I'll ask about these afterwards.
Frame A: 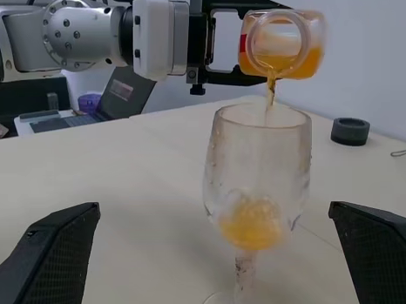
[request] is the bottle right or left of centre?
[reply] right
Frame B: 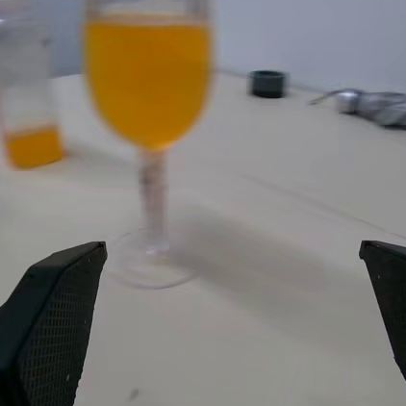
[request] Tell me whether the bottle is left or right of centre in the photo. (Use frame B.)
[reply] left
